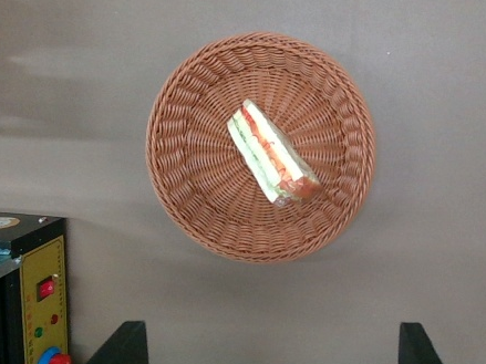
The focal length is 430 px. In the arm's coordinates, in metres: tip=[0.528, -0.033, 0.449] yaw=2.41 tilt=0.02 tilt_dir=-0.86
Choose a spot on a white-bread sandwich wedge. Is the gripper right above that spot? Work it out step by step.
White-bread sandwich wedge: pixel (287, 179)
Spot straight below the gripper: (303, 188)
Error right in the image ≈ -0.018 m
Error up in the image ≈ 0.014 m
Image right, in the arm's axes = (cos(yaw), sin(yaw)) = (cos(2.41), sin(2.41)) = (-0.744, 0.668)
Image up, in the arm's axes = (-sin(yaw), cos(yaw)) = (-0.668, -0.744)
Move = error right × image right + error up × image up = -0.018 × (-0.744, 0.668) + 0.014 × (-0.668, -0.744) = (0.004, -0.022) m
Target = tip + move = (0.528, -0.033) + (0.004, -0.022) = (0.532, -0.055) m
Distance to move = √(0.004² + (-0.022)²) = 0.022 m
Lined up (within 0.02 m)? 0.022 ≥ 0.02, so no
